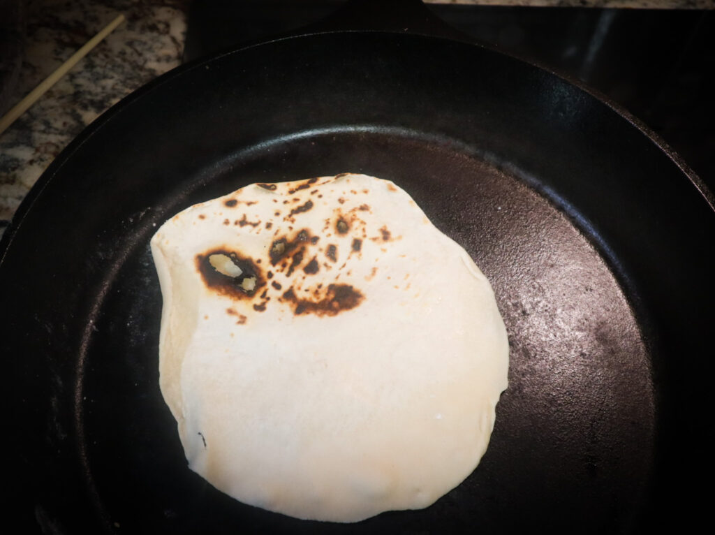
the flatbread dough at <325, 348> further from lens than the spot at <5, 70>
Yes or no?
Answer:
no
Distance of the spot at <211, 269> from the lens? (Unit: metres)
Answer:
Looks like 0.315 metres.
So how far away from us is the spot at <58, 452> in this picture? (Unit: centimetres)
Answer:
About 29.3 centimetres from the camera.
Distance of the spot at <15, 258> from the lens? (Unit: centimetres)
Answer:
The camera is 29.6 centimetres from the spot at <15, 258>.
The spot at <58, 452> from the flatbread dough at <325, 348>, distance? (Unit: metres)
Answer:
Somewhere around 0.128 metres.
